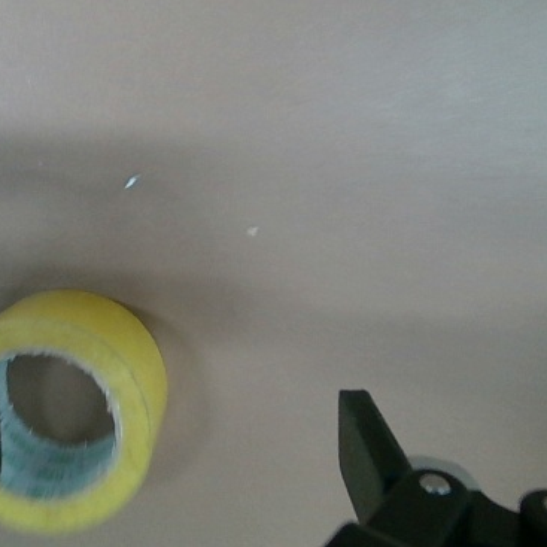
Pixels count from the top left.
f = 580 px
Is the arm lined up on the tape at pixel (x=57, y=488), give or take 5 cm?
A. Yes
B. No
B
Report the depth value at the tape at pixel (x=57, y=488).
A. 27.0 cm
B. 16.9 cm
A
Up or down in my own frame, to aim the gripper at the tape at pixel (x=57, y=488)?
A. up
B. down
B
